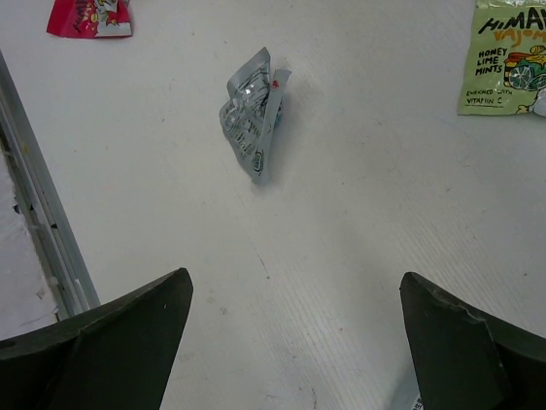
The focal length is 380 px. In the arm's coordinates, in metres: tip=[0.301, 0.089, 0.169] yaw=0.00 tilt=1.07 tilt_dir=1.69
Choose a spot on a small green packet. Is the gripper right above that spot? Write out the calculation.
Small green packet: pixel (529, 44)
Going straight down, the gripper lands at: (344, 292)
Gap right in the picture: about 0.144 m
Gap up in the picture: about 0.183 m
Picture right, in the arm's axes = (cos(yaw), sin(yaw)) = (cos(0.00), sin(0.00)) = (1.000, 0.000)
Picture up, in the arm's axes = (-sin(yaw), cos(yaw)) = (0.000, 1.000)
Move = gap right * picture right + gap up * picture up = 0.144 * (1.000, 0.000) + 0.183 * (0.000, 1.000) = (0.144, 0.183) m
Target = tip + move = (0.301, 0.089) + (0.144, 0.183) = (0.445, 0.272) m
Length of the move = sqrt(0.144^2 + 0.183^2) = 0.233 m
Lined up (within 0.02 m)? 0.233 >= 0.02, so no
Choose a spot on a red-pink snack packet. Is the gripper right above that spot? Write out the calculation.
Red-pink snack packet: pixel (74, 18)
Going straight down, the gripper lands at: (344, 292)
Gap right in the picture: about -0.287 m
Gap up in the picture: about 0.289 m
Picture right, in the arm's axes = (cos(yaw), sin(yaw)) = (cos(0.00), sin(0.00)) = (1.000, 0.000)
Picture up, in the arm's axes = (-sin(yaw), cos(yaw)) = (0.000, 1.000)
Move = gap right * picture right + gap up * picture up = -0.287 * (1.000, 0.000) + 0.289 * (0.000, 1.000) = (-0.287, 0.289) m
Target = tip + move = (0.301, 0.089) + (-0.287, 0.289) = (0.014, 0.378) m
Length of the move = sqrt((-0.287)^2 + 0.289^2) = 0.407 m
Lined up (within 0.02 m)? 0.407 >= 0.02, so no
